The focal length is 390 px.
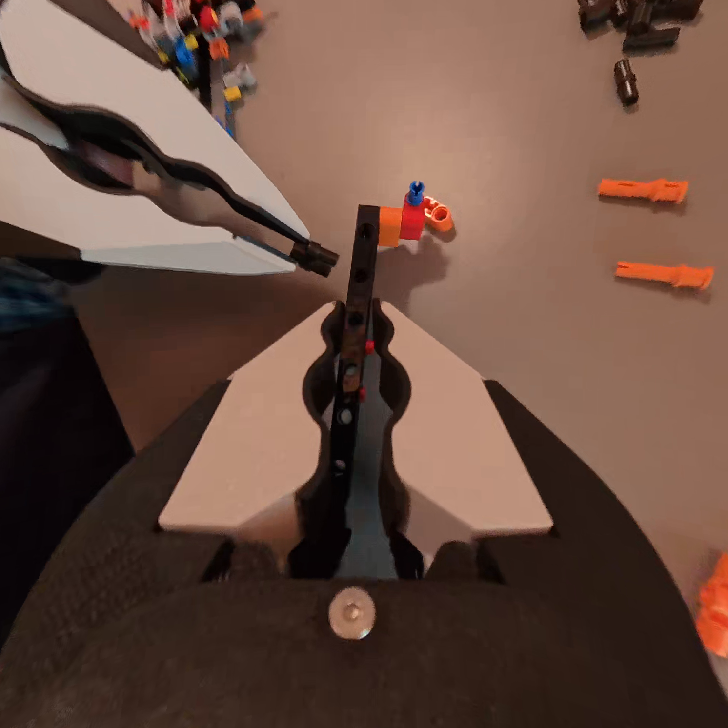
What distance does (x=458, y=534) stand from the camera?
0.066 m

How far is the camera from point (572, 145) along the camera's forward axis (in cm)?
14.4

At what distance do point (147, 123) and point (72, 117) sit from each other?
0.073ft

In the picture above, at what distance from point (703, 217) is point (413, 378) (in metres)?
0.114

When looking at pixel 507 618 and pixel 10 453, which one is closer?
pixel 507 618

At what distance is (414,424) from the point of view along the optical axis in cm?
8.3

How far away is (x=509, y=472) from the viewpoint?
0.074 meters

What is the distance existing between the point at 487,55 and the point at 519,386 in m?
0.140

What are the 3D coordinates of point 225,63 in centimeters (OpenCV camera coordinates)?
(-7.9, -17.0, 21.2)

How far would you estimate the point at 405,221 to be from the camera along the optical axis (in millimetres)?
138

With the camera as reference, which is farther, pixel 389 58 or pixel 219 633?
pixel 389 58

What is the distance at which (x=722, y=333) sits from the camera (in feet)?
0.396

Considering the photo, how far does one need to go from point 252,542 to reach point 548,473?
53 mm

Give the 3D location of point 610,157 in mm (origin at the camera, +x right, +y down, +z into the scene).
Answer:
(88, -74, 138)

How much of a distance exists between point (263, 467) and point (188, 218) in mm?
186

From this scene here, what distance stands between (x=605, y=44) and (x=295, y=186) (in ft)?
0.448

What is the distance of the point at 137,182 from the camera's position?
0.231m

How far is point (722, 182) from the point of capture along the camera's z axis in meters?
0.126

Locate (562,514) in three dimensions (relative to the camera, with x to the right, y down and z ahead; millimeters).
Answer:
(33, 25, 68)

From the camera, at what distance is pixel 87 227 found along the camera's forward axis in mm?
113
